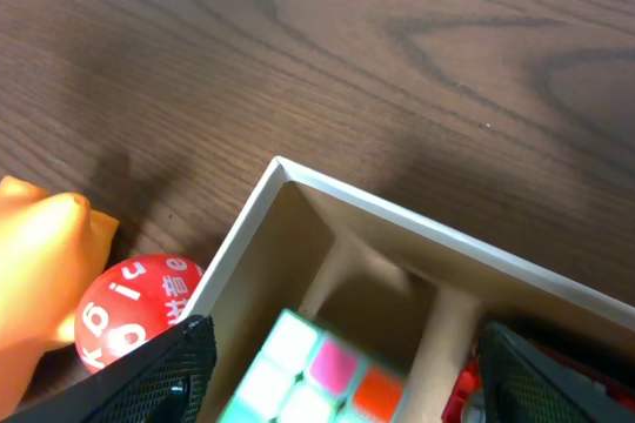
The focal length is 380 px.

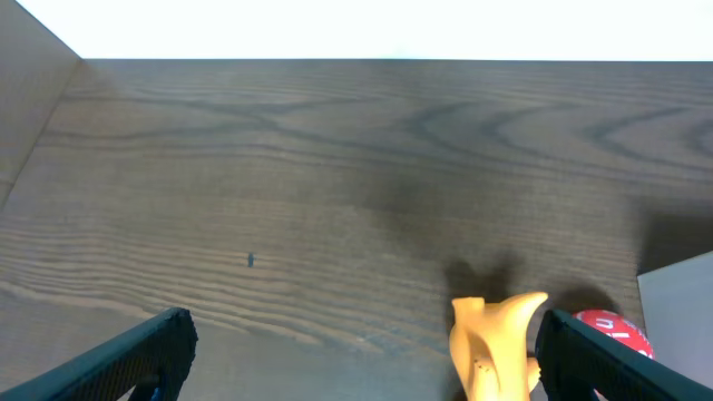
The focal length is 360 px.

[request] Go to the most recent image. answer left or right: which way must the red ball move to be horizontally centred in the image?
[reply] Left
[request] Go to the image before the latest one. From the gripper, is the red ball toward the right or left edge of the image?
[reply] Left
